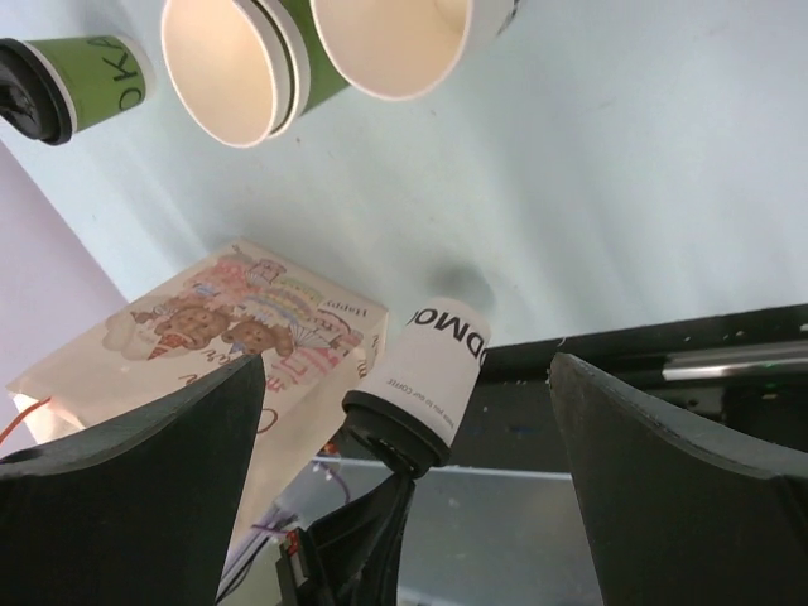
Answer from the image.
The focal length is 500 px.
Operator: Keeping the paper bag at column 243, row 302 where it is, which way must the white coffee cup at column 394, row 47 be moved to reach it, right or left?
Robot: left
Operator: Seen from the wrist camera, is moving the paper bag at column 243, row 302 toward the black lid at column 399, row 441 a move to the right or to the left?
Robot: right
Operator: When the paper bag at column 243, row 302 is moved to the black lid at column 399, row 441, is the motion up or down in the image?
Robot: down
Operator: Taking the black lid at column 399, row 441 as the reference, is the paper bag at column 243, row 302 farther or closer from the camera's point of view?
Robot: farther
Operator: Against the white coffee cup at column 394, row 47 as a reference, what is the depth of the paper bag at column 243, row 302 relative to the camera? Answer farther or closer.
Robot: farther
